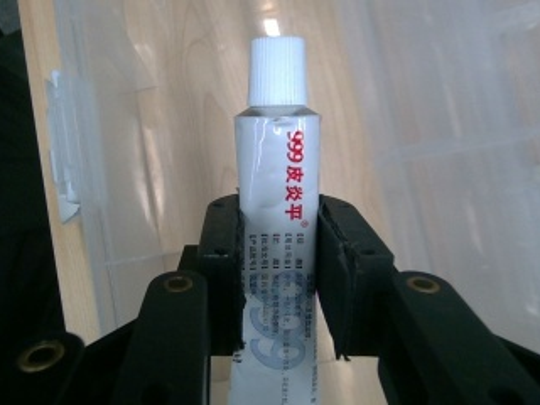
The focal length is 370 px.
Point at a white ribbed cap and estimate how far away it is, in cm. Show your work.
Location: (277, 70)
Opposite edges: (277, 36), (277, 105)
Size in pixels = 105 - 36 = 69 px
True size: about 1.7 cm
Depth = focal length * true size / size in pixels = 370 * 1.7 / 69 = 9.1 cm
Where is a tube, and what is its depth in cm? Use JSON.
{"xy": [277, 245], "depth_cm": 9.3}
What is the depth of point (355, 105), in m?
0.262
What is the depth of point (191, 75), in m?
0.264
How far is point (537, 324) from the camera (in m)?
0.249
